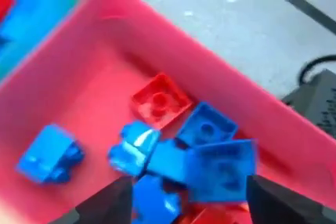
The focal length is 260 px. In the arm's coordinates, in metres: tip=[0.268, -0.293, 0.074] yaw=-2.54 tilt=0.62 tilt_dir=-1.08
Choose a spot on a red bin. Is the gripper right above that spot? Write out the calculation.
Red bin: at (319, 169)
Spot straight below the gripper: (175, 192)
Error right in the image ≈ 0.087 m
Error up in the image ≈ 0.014 m
Image right, in the arm's axes = (cos(yaw), sin(yaw)) = (cos(-2.54), sin(-2.54)) = (-0.824, -0.566)
Image up, in the arm's axes = (-sin(yaw), cos(yaw)) = (0.566, -0.824)
Move = error right · image right + error up · image up = 0.087 · (-0.824, -0.566) + 0.014 · (0.566, -0.824) = (-0.064, -0.061) m
Goal = tip + move = (0.268, -0.293) + (-0.064, -0.061) = (0.204, -0.354) m
Length of the move = √((-0.064)² + (-0.061)²) = 0.088 m
Lined up (within 0.02 m)? 0.088 ≥ 0.02, so no
